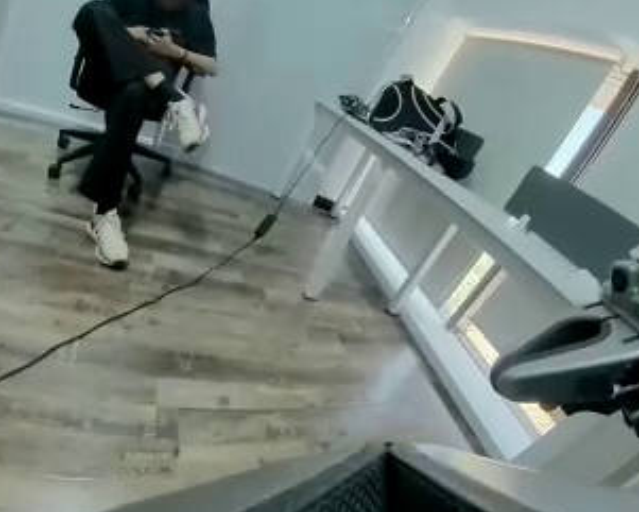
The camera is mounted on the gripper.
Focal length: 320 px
The photo places pixel <436, 262> at a depth of 1.84 m.
Seen from the camera, the white desk at <427, 183> lies at a depth of 0.88 m.
Comparing how far pixel <334, 28> and pixel <514, 200> are from the camera, the farther is pixel <334, 28>.
Comparing pixel <516, 83> and pixel <589, 351>, the smaller distance from the camera belongs to pixel <589, 351>.
